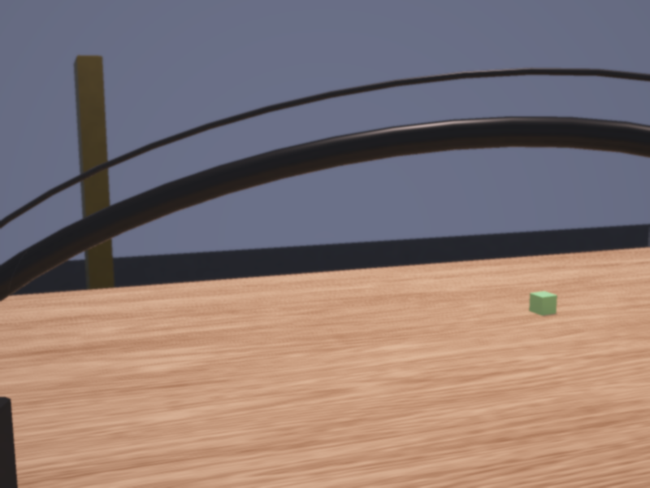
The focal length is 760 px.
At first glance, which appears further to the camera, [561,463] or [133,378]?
[133,378]

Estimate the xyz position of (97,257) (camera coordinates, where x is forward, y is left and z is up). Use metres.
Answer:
(2.215, 0.666, -0.039)

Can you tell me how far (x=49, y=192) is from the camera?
361mm

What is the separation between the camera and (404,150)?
1.014 ft

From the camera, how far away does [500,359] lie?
1.890 feet

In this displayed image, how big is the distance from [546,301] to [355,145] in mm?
445

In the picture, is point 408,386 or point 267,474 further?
point 408,386

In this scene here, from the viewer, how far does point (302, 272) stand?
4.208 m

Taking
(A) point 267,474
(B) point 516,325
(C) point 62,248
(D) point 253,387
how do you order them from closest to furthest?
1. (C) point 62,248
2. (A) point 267,474
3. (D) point 253,387
4. (B) point 516,325

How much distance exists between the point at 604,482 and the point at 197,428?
230 mm

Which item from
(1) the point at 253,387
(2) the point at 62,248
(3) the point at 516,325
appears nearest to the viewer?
(2) the point at 62,248

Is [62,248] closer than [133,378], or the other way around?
[62,248]

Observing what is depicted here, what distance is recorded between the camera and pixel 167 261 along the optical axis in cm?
452.5

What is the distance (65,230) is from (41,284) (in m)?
3.883

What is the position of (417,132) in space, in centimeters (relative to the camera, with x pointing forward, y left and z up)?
(30.7, -3.7, 4.5)

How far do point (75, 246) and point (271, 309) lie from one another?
1.370ft

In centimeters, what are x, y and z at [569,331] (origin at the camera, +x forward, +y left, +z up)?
(65.0, -21.0, -7.5)

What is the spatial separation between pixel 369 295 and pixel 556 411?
0.317 meters

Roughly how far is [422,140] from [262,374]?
0.942ft

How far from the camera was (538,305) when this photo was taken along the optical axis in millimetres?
702

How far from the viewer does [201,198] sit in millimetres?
313

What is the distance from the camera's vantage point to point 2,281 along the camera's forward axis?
0.310 meters

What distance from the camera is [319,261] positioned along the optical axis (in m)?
4.521
